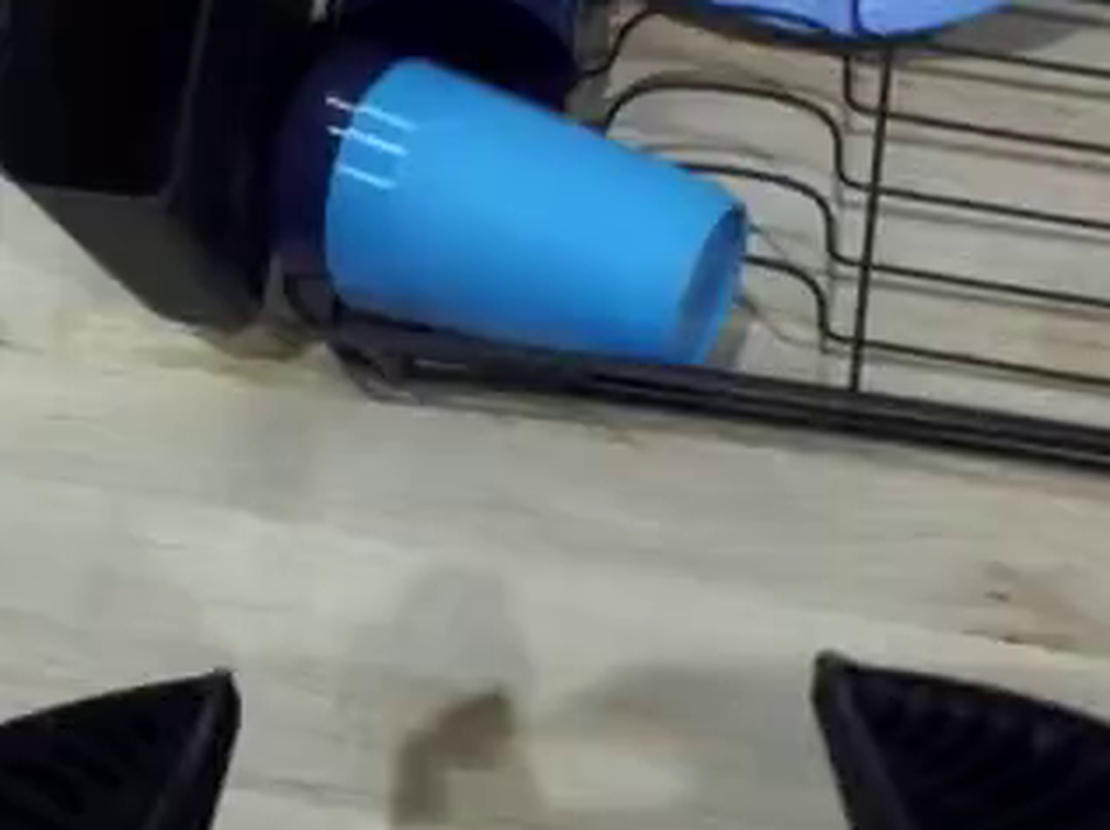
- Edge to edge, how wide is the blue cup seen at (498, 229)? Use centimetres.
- About 6.3 cm across.
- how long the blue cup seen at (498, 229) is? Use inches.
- 5.2 in.
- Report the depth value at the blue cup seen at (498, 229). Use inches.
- It's 13.5 in away.
